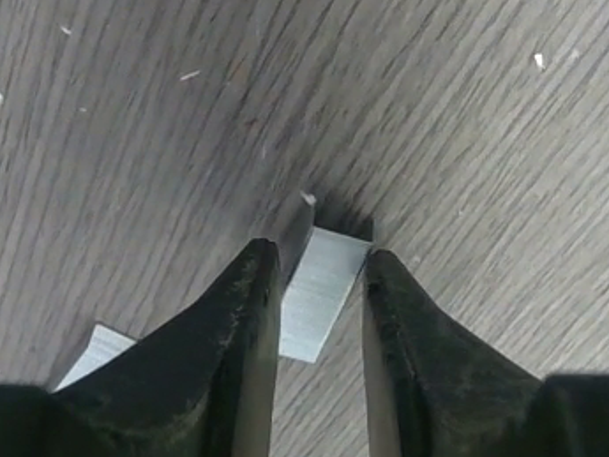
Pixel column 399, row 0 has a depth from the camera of 5 in.
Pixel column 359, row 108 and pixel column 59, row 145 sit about 2 in from each other.
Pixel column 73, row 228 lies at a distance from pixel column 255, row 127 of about 2 in.
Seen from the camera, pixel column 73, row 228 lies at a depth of 6 in.
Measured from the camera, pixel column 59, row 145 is 6 in away.
